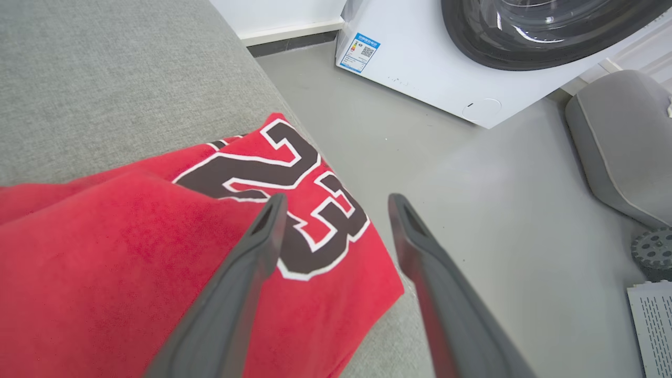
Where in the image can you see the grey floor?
(499, 199)

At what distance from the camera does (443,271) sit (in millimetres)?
70

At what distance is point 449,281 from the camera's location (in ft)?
0.221

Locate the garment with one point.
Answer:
(115, 252)

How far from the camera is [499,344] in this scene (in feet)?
0.175

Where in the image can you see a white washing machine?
(472, 52)
